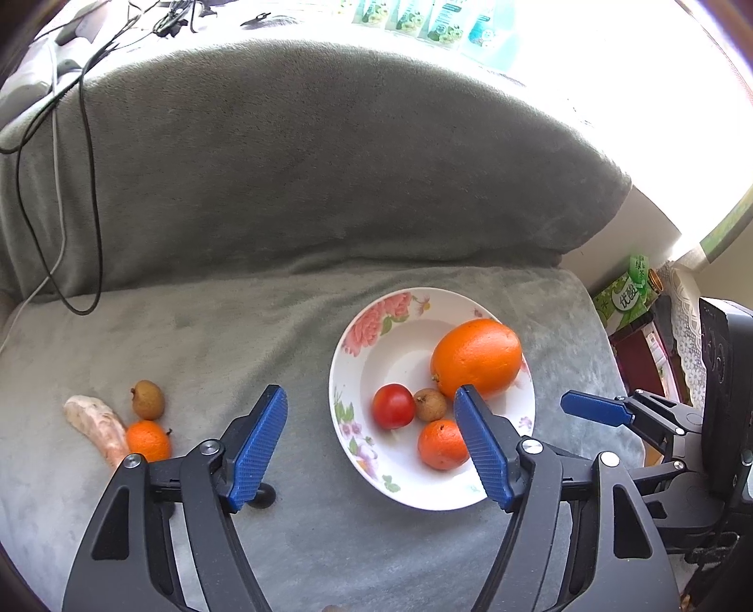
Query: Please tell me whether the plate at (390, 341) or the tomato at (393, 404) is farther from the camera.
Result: The plate.
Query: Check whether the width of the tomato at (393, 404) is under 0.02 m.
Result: No.
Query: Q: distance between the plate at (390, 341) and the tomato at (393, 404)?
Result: 0.057 m.
